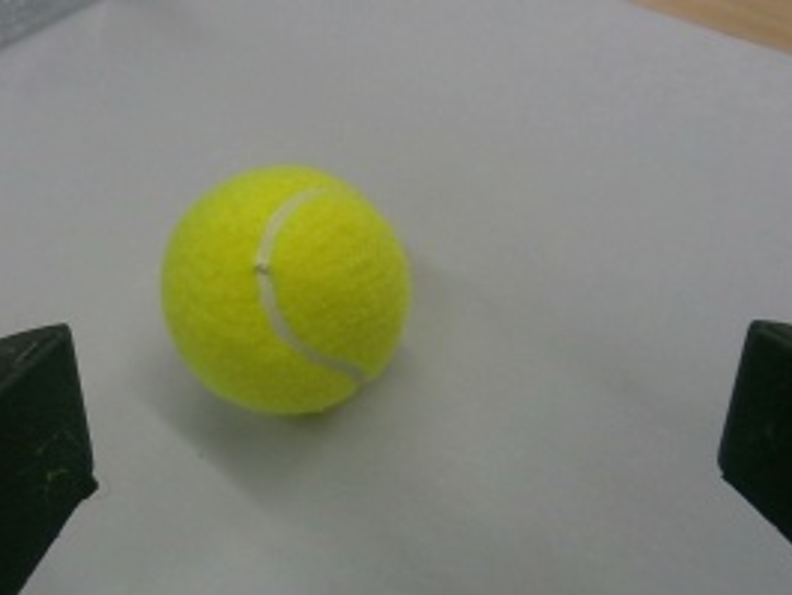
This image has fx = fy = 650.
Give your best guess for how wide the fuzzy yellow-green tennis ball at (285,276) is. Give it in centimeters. Approx. 6 centimeters
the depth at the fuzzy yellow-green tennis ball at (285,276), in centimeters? Approx. 15 centimeters
